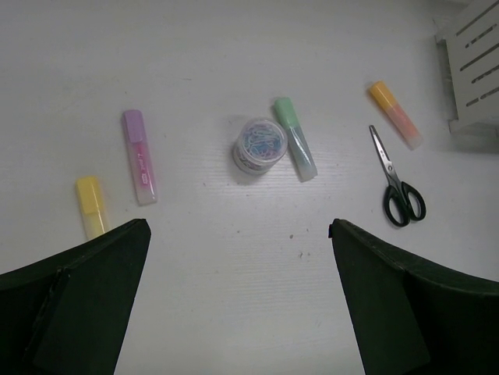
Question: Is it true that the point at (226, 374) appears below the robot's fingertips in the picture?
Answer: yes

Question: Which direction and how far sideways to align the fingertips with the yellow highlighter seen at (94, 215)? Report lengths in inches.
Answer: left by 6.7 in

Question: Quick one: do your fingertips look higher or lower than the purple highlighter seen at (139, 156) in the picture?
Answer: lower

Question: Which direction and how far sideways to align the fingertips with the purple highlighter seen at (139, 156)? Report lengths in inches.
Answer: left by 5.1 in

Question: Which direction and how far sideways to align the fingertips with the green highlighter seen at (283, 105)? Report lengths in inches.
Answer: right by 2.0 in

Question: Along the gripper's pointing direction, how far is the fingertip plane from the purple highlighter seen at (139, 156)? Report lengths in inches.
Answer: 7.1 in

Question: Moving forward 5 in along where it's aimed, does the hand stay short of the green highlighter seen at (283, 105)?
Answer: yes

